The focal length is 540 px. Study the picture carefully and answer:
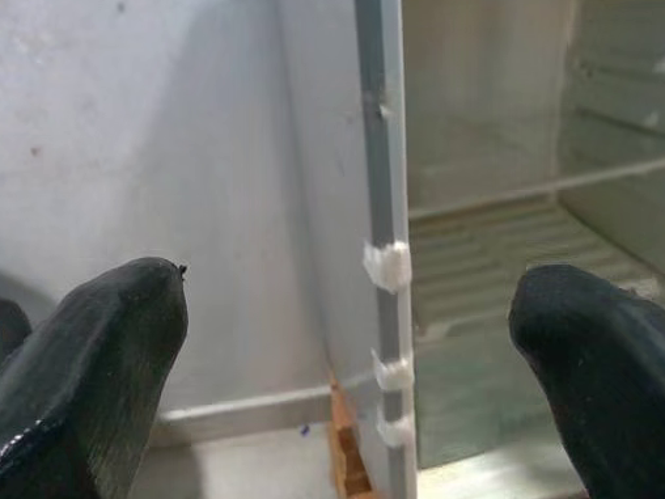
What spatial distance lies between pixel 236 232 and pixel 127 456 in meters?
0.852

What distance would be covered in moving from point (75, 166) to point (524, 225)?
2.279 feet

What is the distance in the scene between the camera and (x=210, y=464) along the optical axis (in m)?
1.055

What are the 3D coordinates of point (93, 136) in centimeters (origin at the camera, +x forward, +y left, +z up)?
(80.8, 36.7, 17.3)

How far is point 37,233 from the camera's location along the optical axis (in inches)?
33.89

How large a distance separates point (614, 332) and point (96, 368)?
0.068 meters

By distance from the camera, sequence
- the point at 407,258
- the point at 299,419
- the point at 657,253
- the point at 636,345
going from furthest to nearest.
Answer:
the point at 299,419
the point at 657,253
the point at 407,258
the point at 636,345

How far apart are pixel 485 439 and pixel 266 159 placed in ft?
1.754

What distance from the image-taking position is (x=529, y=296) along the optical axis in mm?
97

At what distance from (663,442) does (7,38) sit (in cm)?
88.4

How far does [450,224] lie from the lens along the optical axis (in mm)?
824

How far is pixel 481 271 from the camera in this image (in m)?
0.708

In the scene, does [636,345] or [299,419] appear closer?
[636,345]

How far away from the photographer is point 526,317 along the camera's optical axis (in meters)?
0.097

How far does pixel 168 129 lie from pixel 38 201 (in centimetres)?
24.2

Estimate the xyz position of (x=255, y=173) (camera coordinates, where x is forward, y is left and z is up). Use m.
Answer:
(0.875, 0.127, 0.124)

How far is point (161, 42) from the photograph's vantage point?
0.762 metres

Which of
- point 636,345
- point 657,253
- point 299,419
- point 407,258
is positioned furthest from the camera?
point 299,419

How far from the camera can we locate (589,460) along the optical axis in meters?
0.079

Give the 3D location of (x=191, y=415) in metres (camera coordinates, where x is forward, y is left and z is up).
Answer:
(1.059, 0.284, -0.334)

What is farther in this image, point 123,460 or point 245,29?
point 245,29

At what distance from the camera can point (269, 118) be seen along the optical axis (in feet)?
2.753

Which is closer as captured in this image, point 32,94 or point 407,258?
point 407,258
